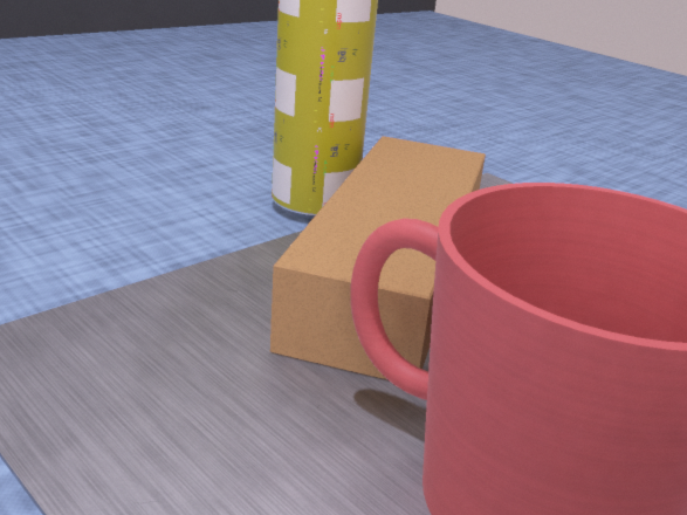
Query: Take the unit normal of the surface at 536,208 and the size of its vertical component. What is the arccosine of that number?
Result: roughly 86 degrees
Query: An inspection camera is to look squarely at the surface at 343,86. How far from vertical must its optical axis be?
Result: roughly 90 degrees
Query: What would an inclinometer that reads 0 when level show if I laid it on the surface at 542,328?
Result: roughly 86 degrees
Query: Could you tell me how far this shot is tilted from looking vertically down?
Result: roughly 63 degrees
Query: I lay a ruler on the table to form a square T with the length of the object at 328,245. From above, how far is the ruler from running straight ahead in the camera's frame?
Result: roughly 74 degrees
